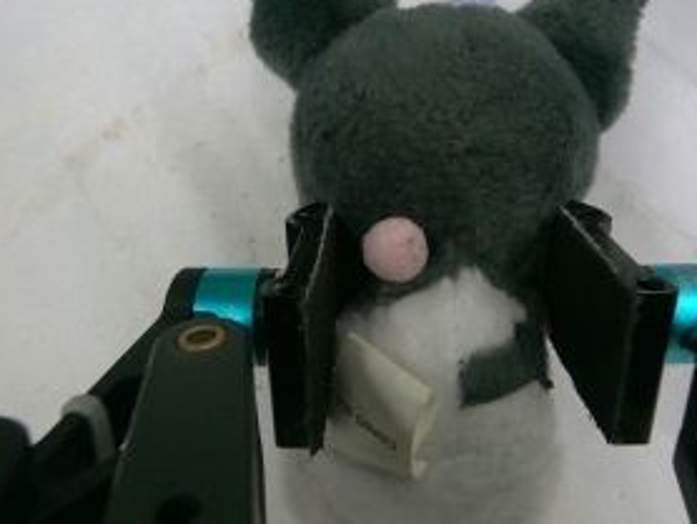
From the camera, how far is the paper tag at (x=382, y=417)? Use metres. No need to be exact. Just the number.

0.08

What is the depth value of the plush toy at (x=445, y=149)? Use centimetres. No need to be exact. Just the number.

9

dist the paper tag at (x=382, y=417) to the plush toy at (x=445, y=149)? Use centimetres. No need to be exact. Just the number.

4

